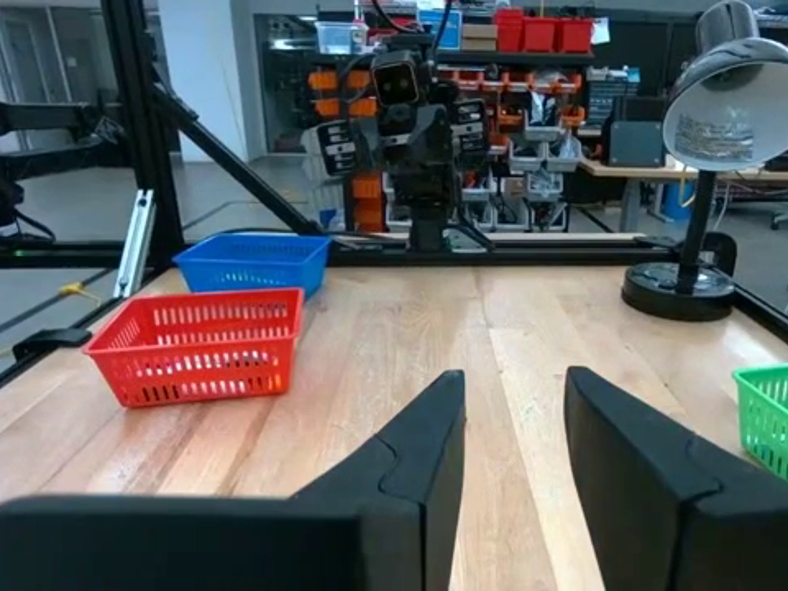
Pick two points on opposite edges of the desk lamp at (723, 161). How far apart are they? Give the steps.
True span ≈ 28.7 cm
Edges: (665, 318), (769, 39)
Apparent span = √((769 - 665)² + (318 - 39)²) = 298 px
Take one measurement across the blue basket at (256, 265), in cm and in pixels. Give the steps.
True span ≈ 16.1 cm
Edges: (174, 261), (323, 268)
Apparent span = √((323 - 174)² + (268 - 261)²) = 149 px
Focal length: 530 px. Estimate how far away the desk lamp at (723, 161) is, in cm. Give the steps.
Distance = focal length × true span / apparent span = 530 × 28.7 / 298 = 51.0 cm
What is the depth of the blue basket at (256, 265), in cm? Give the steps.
Distance = focal length × true span / apparent span = 530 × 16.1 / 149 = 57.3 cm
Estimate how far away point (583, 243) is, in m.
0.822
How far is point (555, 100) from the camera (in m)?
2.221
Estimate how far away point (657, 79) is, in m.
4.459
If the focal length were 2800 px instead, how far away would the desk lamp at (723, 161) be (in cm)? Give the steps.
Distance = focal length × true span / apparent span = 2800 × 28.7 / 298 = 269.7 cm
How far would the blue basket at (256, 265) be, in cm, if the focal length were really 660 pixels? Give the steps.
Distance = focal length × true span / apparent span = 660 × 16.1 / 149 = 71.3 cm
